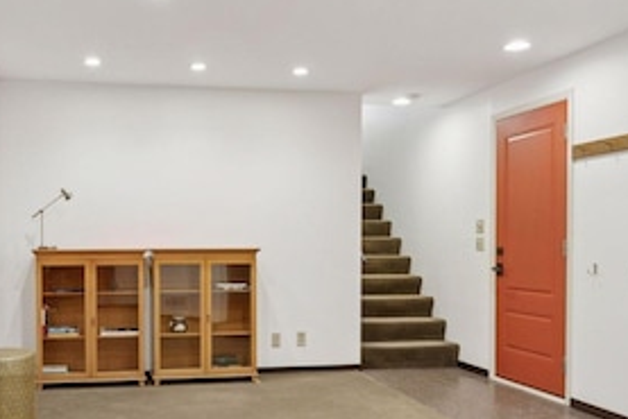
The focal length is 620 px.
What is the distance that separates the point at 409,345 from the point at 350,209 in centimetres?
143

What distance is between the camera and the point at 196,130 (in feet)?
18.5

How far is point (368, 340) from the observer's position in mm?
6359

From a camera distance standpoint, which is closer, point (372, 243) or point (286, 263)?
point (286, 263)

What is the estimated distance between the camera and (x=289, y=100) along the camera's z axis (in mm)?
5976

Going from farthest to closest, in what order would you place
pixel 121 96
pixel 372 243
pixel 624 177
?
pixel 372 243, pixel 121 96, pixel 624 177

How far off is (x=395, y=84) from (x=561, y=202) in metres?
1.72

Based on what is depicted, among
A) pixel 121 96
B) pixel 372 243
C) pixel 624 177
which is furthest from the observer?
pixel 372 243

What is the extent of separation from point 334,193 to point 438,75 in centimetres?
136

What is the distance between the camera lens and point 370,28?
4260 mm

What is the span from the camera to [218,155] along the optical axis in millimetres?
5705

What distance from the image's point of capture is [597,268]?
15.6 feet

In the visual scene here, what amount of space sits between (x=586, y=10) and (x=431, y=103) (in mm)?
2627

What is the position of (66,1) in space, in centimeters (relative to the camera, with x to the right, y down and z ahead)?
(-143, -120, 342)

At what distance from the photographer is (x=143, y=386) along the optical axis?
16.3 feet

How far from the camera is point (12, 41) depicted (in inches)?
160

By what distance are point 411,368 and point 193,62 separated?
3498mm

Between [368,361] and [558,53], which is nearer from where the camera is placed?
[558,53]

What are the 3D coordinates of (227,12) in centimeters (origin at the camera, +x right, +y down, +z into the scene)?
(-55, -118, 378)

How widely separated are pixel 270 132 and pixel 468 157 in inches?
72.8

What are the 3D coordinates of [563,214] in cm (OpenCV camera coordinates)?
(176, 5, 507)

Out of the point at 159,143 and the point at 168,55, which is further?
the point at 159,143

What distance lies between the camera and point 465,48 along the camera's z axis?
486 centimetres
